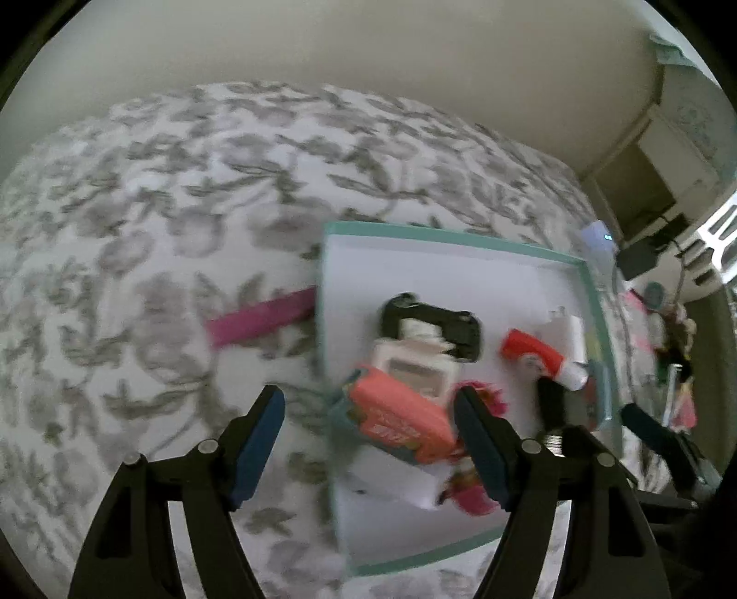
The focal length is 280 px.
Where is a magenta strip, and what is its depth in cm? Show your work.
Location: (262, 317)
Edge pixels: (258, 302), (268, 334)
Span in the image = √((268 − 258)² + (334 − 302)²) = 34 px
Physical span ≈ 2.3 cm
Distance from the camera = focal length × physical span / span in the image = 280 × 2.3 / 34 = 18.9 cm
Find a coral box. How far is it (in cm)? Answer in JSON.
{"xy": [395, 419], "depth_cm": 10.7}
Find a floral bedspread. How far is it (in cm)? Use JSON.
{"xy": [161, 207], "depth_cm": 19.8}
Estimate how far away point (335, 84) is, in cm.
32.4
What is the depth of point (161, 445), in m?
0.139
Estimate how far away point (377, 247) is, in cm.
22.1
